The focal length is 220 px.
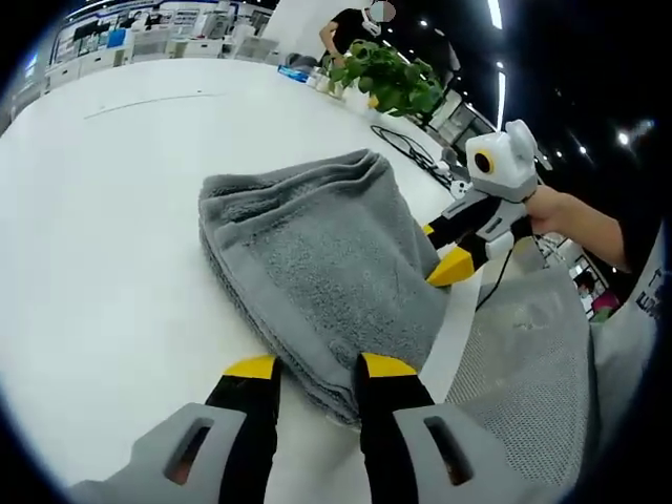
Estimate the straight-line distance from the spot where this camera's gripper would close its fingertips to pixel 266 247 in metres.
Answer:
0.07

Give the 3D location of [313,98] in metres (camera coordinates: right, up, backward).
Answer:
(-0.044, 0.467, -0.540)

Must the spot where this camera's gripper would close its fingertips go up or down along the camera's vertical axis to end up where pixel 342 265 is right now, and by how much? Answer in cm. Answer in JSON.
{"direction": "up", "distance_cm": 4.4}

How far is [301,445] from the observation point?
0.310ft

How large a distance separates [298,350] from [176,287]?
8.7cm

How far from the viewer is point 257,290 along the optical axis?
0.12m

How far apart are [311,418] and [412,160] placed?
63.3 cm

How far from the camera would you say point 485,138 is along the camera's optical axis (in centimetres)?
16.2

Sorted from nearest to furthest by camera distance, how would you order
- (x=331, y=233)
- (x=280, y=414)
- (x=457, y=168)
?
1. (x=280, y=414)
2. (x=331, y=233)
3. (x=457, y=168)

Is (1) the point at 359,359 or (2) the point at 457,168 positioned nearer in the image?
(1) the point at 359,359

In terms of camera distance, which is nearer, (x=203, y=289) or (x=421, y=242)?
(x=203, y=289)

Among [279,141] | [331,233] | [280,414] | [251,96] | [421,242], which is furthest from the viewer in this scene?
[251,96]

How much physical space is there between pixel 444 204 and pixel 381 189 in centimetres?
35.9

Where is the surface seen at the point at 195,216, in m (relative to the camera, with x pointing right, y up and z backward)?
(-0.106, 0.031, -0.153)

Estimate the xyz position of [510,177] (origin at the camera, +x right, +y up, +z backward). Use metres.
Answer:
(0.181, 0.077, -0.155)

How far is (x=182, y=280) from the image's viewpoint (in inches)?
4.79

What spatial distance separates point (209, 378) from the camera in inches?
3.84

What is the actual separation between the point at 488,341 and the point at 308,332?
253 millimetres

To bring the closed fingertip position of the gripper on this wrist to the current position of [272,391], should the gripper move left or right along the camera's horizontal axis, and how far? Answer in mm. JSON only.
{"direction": "left", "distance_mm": 20}

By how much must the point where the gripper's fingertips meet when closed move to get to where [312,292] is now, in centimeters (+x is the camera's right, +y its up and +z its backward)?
(-0.7, 2.9, -0.1)

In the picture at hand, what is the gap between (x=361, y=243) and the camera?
157 mm

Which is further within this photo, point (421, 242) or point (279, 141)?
point (279, 141)

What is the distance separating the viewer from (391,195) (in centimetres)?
18.8

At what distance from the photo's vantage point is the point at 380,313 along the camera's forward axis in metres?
0.13

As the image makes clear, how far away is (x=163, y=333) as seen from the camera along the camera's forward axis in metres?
0.10

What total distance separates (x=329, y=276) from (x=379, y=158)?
13.3 centimetres

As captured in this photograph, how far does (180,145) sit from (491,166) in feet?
1.11
